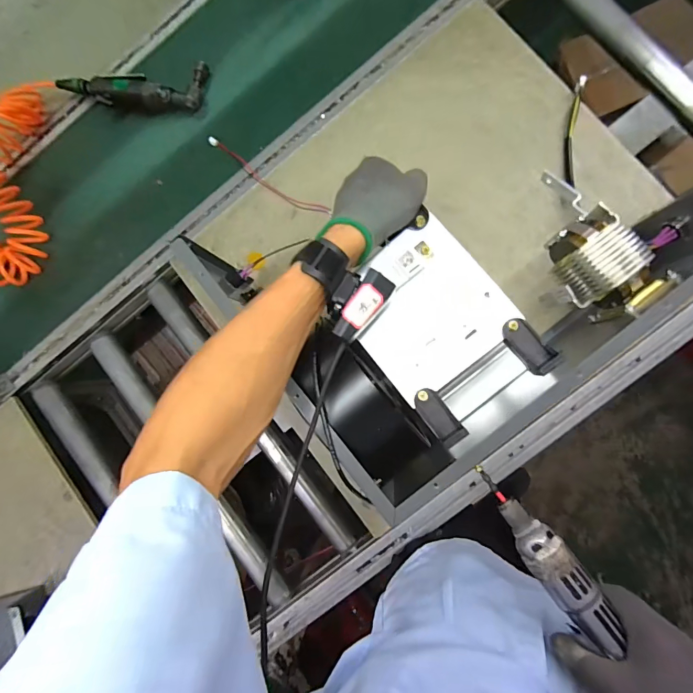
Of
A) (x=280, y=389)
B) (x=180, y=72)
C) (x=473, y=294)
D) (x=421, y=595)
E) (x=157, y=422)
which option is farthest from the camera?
(x=180, y=72)

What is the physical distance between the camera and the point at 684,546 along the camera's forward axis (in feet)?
4.142

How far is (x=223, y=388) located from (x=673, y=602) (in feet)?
5.656

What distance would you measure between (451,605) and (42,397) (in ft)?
2.523

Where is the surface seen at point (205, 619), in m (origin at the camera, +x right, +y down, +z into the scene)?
(-0.068, 0.131, 0.187)

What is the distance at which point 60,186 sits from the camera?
0.747m

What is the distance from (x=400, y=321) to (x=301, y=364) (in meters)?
0.119

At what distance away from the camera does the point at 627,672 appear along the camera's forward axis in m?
0.311

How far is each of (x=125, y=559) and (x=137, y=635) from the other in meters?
0.042

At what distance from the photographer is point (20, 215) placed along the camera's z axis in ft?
2.191

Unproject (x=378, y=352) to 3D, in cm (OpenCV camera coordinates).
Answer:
(3.3, 0.6, 40.6)

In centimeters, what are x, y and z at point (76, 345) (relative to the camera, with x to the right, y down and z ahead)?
(-50.7, -0.2, 73.1)

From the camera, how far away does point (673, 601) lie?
1.269 m

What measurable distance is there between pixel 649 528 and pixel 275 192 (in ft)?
5.015

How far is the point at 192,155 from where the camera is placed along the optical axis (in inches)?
27.89

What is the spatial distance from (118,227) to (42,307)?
21.1cm

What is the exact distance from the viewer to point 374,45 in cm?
68.5

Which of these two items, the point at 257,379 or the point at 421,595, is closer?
the point at 257,379

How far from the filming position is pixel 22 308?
724 millimetres

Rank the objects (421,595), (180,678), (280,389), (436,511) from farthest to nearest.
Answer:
(436,511) → (421,595) → (280,389) → (180,678)

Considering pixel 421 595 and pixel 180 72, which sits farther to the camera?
pixel 180 72

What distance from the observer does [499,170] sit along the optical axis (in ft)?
2.072

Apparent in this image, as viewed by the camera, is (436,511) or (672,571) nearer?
(436,511)
